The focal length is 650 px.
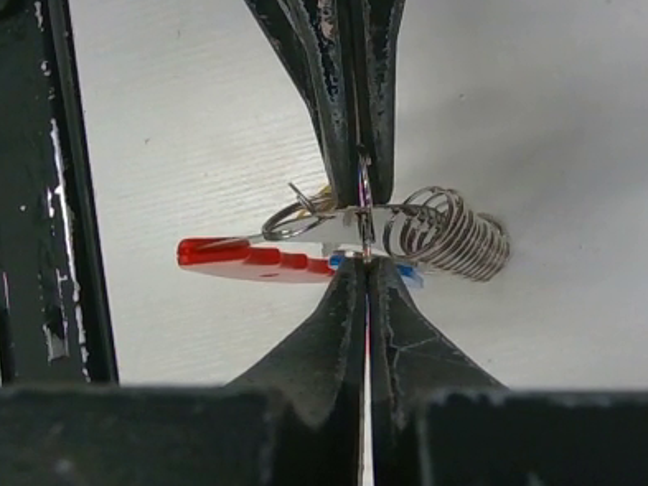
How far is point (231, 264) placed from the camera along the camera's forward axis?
190 mm

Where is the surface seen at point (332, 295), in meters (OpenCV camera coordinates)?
(0.002, 0.009, 0.117)

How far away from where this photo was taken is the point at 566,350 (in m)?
0.27

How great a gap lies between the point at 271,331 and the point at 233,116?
0.11 m

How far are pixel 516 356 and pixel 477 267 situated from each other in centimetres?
5.0

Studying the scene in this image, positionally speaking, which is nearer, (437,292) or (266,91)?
(437,292)

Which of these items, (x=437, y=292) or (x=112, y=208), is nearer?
(x=437, y=292)

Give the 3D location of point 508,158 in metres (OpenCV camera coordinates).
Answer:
(0.084, -0.038, 0.285)

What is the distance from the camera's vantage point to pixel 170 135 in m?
0.33

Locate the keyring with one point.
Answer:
(368, 226)

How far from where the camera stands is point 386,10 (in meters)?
0.12

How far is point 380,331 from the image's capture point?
9.9 cm

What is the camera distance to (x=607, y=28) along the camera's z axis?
27.8 centimetres

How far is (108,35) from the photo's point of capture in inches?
13.44

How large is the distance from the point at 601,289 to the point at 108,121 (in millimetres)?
254

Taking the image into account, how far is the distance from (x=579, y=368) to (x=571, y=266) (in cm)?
4.4

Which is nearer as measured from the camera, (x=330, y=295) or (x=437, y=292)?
(x=330, y=295)

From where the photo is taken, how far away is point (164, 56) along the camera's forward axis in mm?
332
